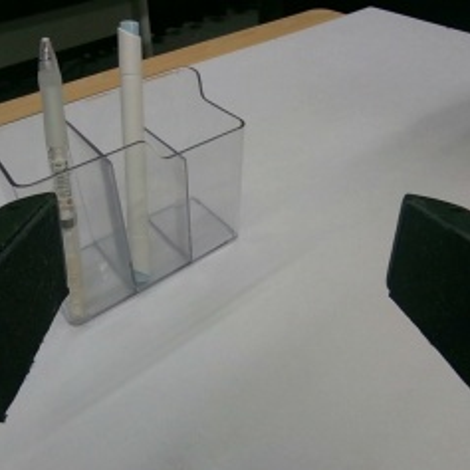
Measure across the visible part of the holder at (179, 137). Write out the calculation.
Real size ≈ 12.5 cm
Opposite edges: (153, 283), (155, 77)
Size in the image = sqrt((155 - 153)^2 + (283 - 77)^2) = 206 px
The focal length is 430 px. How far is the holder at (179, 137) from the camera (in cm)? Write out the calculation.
Distance = focal length * real size / size in the image = 430 * 12.5 / 206 = 26.1 cm
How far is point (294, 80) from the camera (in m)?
0.479
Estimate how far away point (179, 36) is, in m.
2.471
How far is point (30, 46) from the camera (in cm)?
169.1
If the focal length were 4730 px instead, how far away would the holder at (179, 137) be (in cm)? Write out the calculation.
Distance = focal length * real size / size in the image = 4730 * 12.5 / 206 = 287.0 cm
